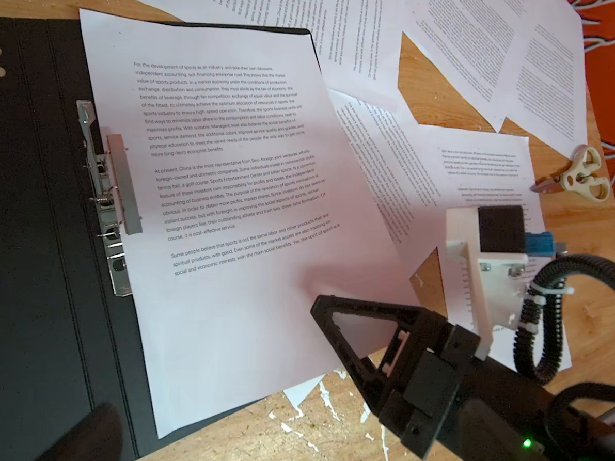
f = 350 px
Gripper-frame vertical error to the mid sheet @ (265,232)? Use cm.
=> Go 5.6 centimeters down.
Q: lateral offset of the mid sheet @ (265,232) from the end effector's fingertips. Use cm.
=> 1.6 centimeters left, roughly.
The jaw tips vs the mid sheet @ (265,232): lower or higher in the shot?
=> In the shot, the jaw tips appear lower than the mid sheet @ (265,232).
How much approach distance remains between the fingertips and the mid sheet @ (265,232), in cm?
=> Approximately 21.0 centimeters.
